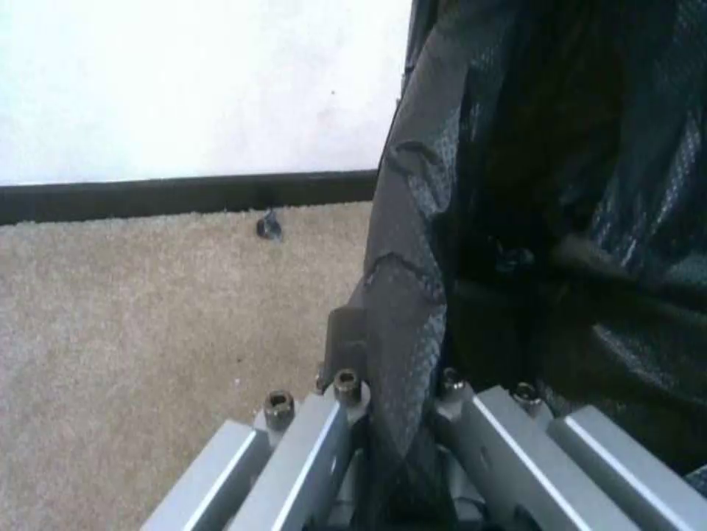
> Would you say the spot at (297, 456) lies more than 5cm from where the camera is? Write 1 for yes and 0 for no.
1
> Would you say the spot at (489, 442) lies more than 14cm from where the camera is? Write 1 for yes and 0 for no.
0
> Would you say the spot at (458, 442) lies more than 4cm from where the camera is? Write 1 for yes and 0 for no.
1
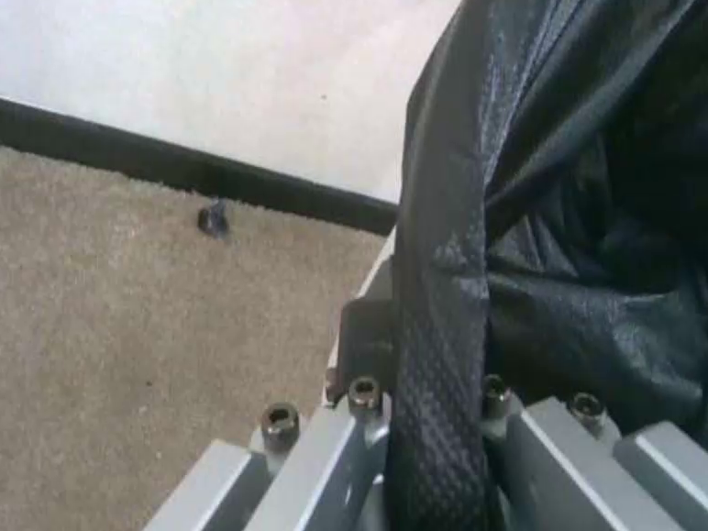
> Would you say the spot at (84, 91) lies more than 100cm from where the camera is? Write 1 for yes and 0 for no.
0
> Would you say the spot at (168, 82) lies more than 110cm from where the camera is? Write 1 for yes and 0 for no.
0
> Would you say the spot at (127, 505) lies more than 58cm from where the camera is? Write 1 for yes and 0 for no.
0
